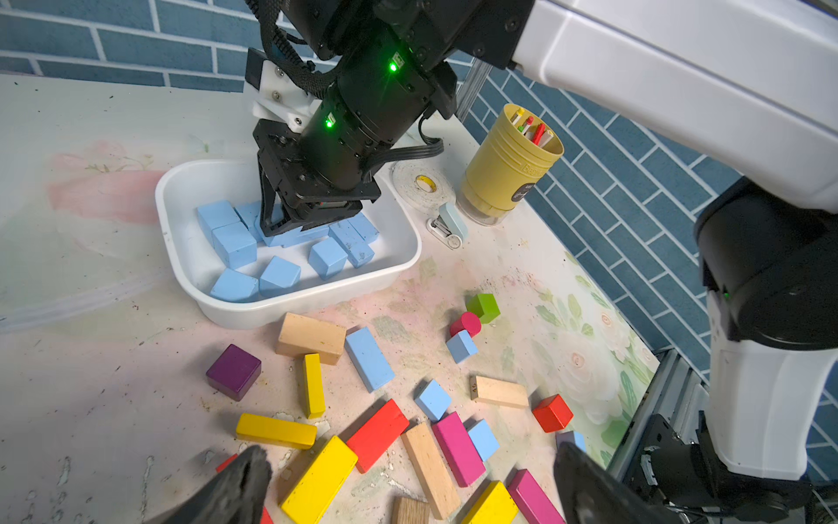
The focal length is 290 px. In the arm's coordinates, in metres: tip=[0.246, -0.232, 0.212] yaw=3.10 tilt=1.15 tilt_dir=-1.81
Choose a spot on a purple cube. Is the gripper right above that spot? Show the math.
Purple cube: pixel (234, 371)
Going straight down, the gripper lands at: (314, 486)
Error right in the image: about -0.078 m
Error up in the image: about 0.071 m
Image right, in the arm's axes = (cos(yaw), sin(yaw)) = (cos(3.10), sin(3.10)) = (-0.999, 0.042)
Image up, in the arm's axes = (-sin(yaw), cos(yaw)) = (-0.042, -0.999)
Move = error right * image right + error up * image up = -0.078 * (-0.999, 0.042) + 0.071 * (-0.042, -0.999) = (0.075, -0.074) m
Target = tip + move = (0.246, -0.232) + (0.075, -0.074) = (0.321, -0.306) m
Distance to move = sqrt(0.075^2 + (-0.074)^2) = 0.105 m
Lined up (within 0.02 m)? 0.105 >= 0.02, so no
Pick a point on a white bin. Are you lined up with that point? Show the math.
White bin: pixel (290, 308)
Going straight down, the gripper lands at: (314, 486)
Error right in the image: about -0.048 m
Error up in the image: about 0.130 m
Image right, in the arm's axes = (cos(yaw), sin(yaw)) = (cos(3.10), sin(3.10)) = (-0.999, 0.042)
Image up, in the arm's axes = (-sin(yaw), cos(yaw)) = (-0.042, -0.999)
Move = error right * image right + error up * image up = -0.048 * (-0.999, 0.042) + 0.130 * (-0.042, -0.999) = (0.042, -0.132) m
Target = tip + move = (0.246, -0.232) + (0.042, -0.132) = (0.288, -0.364) m
Distance to move = sqrt(0.042^2 + (-0.132)^2) = 0.139 m
Lined up (within 0.02 m)? 0.139 >= 0.02, so no
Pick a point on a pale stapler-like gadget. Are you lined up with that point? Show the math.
Pale stapler-like gadget: pixel (448, 222)
Going straight down, the gripper lands at: (314, 486)
Error right in the image: about 0.136 m
Error up in the image: about 0.316 m
Image right, in the arm's axes = (cos(yaw), sin(yaw)) = (cos(3.10), sin(3.10)) = (-0.999, 0.042)
Image up, in the arm's axes = (-sin(yaw), cos(yaw)) = (-0.042, -0.999)
Move = error right * image right + error up * image up = 0.136 * (-0.999, 0.042) + 0.316 * (-0.042, -0.999) = (-0.149, -0.310) m
Target = tip + move = (0.246, -0.232) + (-0.149, -0.310) = (0.097, -0.542) m
Distance to move = sqrt((-0.149)^2 + (-0.310)^2) = 0.344 m
Lined up (within 0.02 m)? 0.344 >= 0.02, so no
